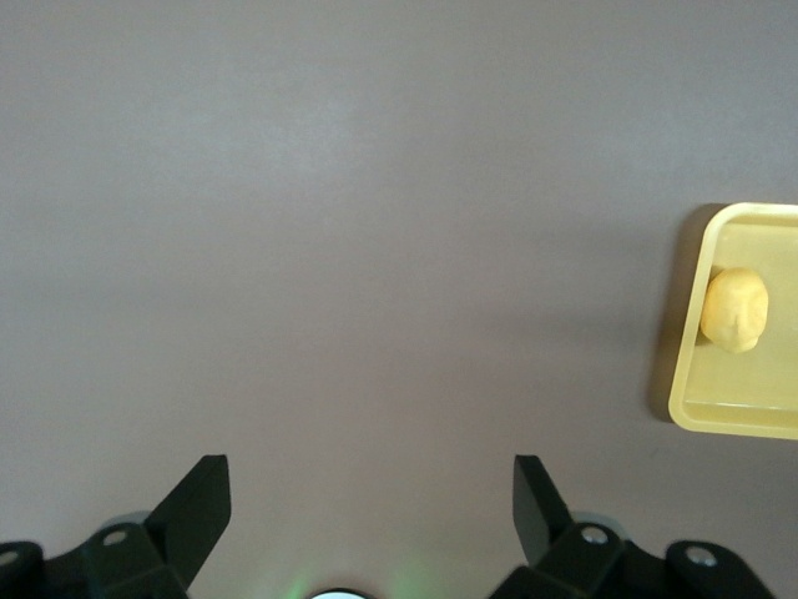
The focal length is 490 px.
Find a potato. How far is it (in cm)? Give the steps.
Pixel: (736, 302)
Edge pixels: (727, 350), (744, 268)
Apparent span = sqrt((744 - 727)**2 + (350 - 268)**2) = 84 px
Real span ~ 8.9 cm
Depth = focal length * real span / apparent span = 490 * 8.9 / 84 = 51.9 cm
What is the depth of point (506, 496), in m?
0.638
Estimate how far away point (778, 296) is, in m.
0.540
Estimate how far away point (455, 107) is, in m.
0.526
